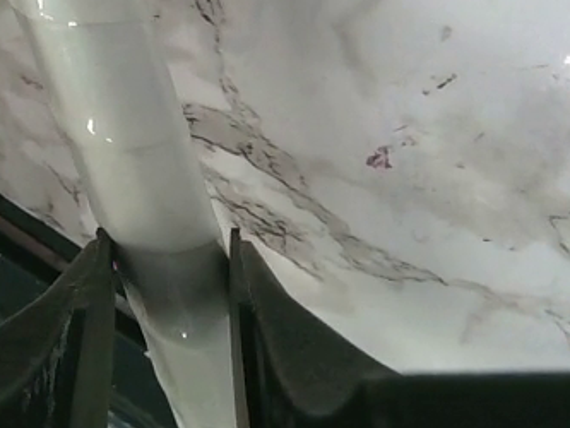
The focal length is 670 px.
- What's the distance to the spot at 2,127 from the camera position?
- Around 0.244 metres.
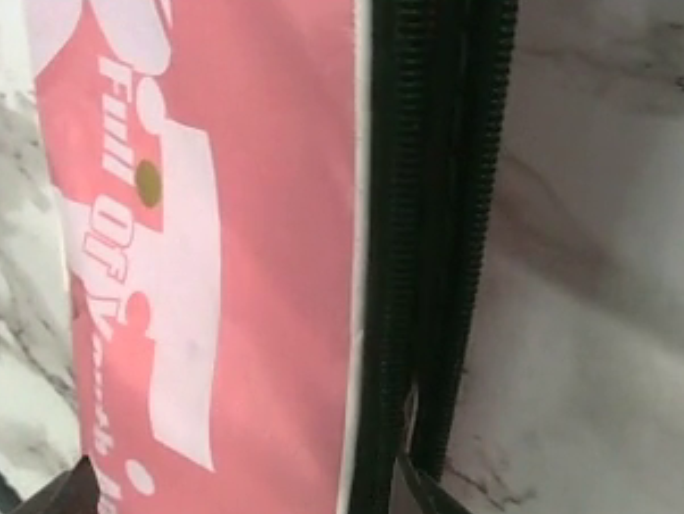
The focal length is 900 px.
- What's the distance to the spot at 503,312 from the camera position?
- Around 0.195 metres.
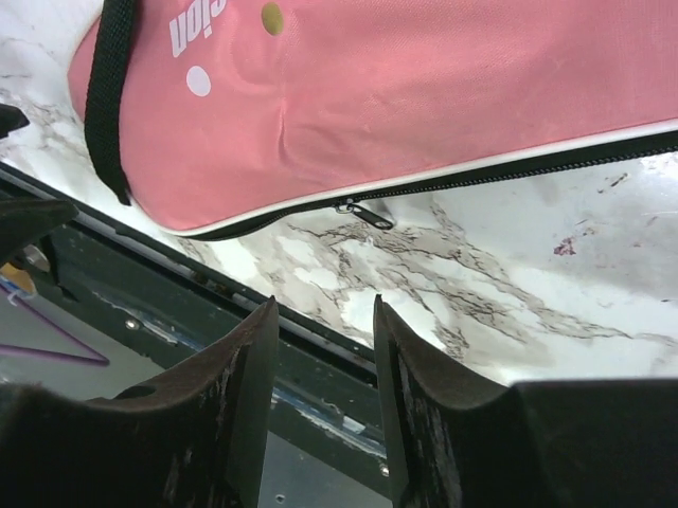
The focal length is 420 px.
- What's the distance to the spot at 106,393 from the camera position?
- Around 0.486 metres.
